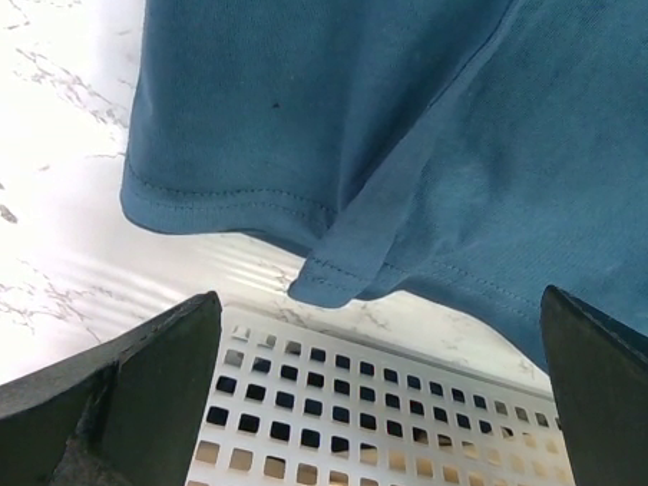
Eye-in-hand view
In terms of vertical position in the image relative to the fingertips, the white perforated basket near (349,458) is further down.
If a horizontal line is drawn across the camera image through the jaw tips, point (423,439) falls below it.
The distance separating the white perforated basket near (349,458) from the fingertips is 69 millimetres.
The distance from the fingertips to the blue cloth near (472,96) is 65 millimetres.
